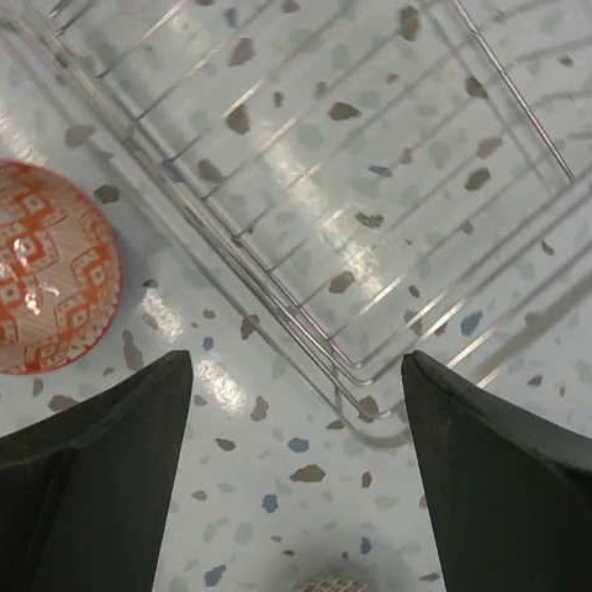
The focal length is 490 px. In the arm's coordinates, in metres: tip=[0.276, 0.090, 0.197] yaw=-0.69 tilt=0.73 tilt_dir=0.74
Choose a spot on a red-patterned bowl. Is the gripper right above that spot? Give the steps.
Red-patterned bowl: pixel (9, 270)
Spot straight below the gripper: (264, 287)
Error right in the picture ≈ -0.161 m
Error up in the picture ≈ 0.014 m
Picture right, in the arm's axes = (cos(yaw), sin(yaw)) = (cos(-0.69), sin(-0.69)) = (0.771, -0.637)
Picture up, in the arm's axes = (-sin(yaw), cos(yaw)) = (0.637, 0.771)
Move = error right * picture right + error up * picture up = -0.161 * (0.771, -0.637) + 0.014 * (0.637, 0.771) = (-0.115, 0.113) m
Target = tip + move = (0.276, 0.090) + (-0.115, 0.113) = (0.161, 0.203) m
Length of the move = sqrt((-0.115)^2 + 0.113^2) = 0.161 m
Lined up (within 0.02 m)? 0.161 >= 0.02, so no
